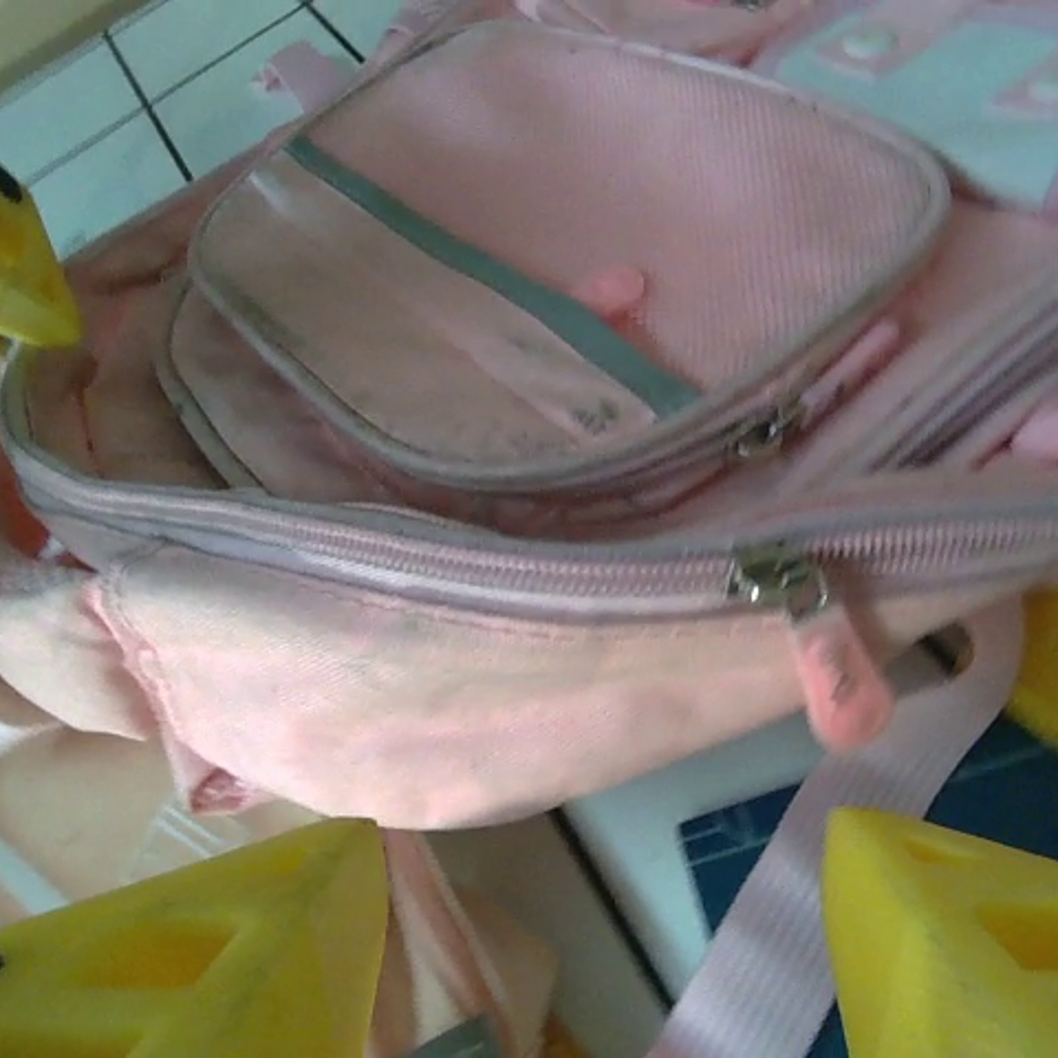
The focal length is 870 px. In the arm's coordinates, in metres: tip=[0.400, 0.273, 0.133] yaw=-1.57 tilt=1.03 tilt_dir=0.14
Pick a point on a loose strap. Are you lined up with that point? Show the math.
Loose strap: at (757, 970)
Spot straight below the gripper: (714, 961)
Offset right in the picture ≈ 0.008 m
Offset up in the picture ≈ -0.002 m
Picture right, in the arm's axes = (cos(yaw), sin(yaw)) = (cos(-1.57), sin(-1.57)) = (0.001, -1.000)
Picture up, in the arm's axes = (-sin(yaw), cos(yaw)) = (1.000, 0.001)
Move = offset right · picture right + offset up · picture up = 0.008 · (0.001, -1.000) + (-0.002) · (1.000, 0.001) = (-0.002, -0.008) m
Target = tip + move = (0.400, 0.273) + (-0.002, -0.008) = (0.398, 0.265) m
Length of the move = √((-0.002)² + (-0.008)²) = 0.008 m
Lined up (within 0.02 m)? 0.008 < 0.02, so yes
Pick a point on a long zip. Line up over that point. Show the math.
Long zip: at (783, 578)
Spot straight below the gripper: (714, 961)
Offset right in the picture ≈ 0.024 m
Offset up in the picture ≈ 0.043 m
Picture right, in the arm's axes = (cos(yaw), sin(yaw)) = (cos(-1.57), sin(-1.57)) = (0.001, -1.000)
Picture up, in the arm's axes = (-sin(yaw), cos(yaw)) = (1.000, 0.001)
Move = offset right · picture right + offset up · picture up = 0.024 · (0.001, -1.000) + 0.043 · (1.000, 0.001) = (0.043, -0.024) m
Target = tip + move = (0.400, 0.273) + (0.043, -0.024) = (0.443, 0.249) m
Length of the move = √(0.043² + (-0.024)²) = 0.049 m
Already lined up (within 0.02 m)? 0.049 ≥ 0.02, so no
